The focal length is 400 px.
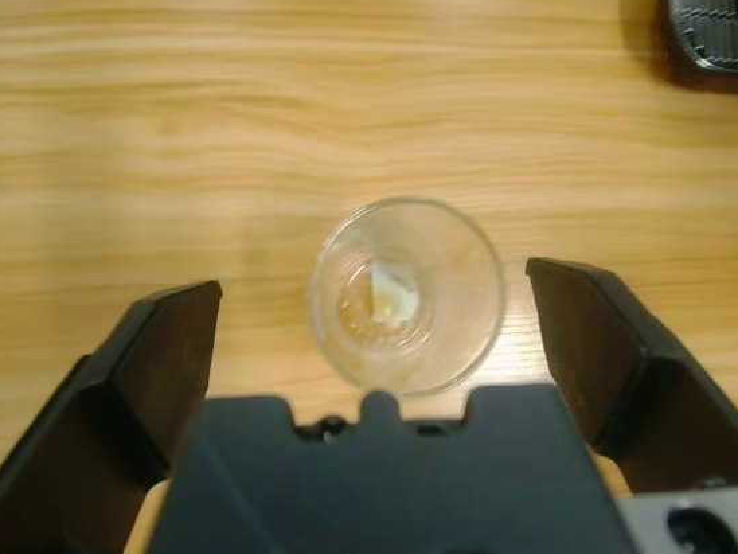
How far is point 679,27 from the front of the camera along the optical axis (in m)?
0.223

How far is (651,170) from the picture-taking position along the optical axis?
24.3cm

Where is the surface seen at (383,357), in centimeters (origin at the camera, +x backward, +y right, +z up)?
(-21.9, 0.8, -4.5)

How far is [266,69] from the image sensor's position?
224 millimetres

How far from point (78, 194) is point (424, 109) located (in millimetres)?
189

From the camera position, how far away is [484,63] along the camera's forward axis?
0.236m

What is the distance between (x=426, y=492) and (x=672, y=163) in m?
0.280

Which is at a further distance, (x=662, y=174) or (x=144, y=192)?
(x=662, y=174)

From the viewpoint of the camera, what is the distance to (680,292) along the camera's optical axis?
23.9 cm

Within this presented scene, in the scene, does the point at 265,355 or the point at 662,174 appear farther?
the point at 662,174

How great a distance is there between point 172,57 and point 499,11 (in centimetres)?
18.2

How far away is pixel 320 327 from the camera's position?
8.56 inches

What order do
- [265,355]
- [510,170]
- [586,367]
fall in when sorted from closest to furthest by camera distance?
[586,367] → [265,355] → [510,170]

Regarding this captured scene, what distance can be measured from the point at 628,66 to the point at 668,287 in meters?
0.133

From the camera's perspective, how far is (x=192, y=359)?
0.344 ft

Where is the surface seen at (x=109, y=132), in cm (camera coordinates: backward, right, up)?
(-21.4, -13.5, 7.5)

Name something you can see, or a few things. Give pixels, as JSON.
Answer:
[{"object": "small clear glass", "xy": [407, 295]}]

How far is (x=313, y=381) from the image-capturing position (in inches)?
8.46
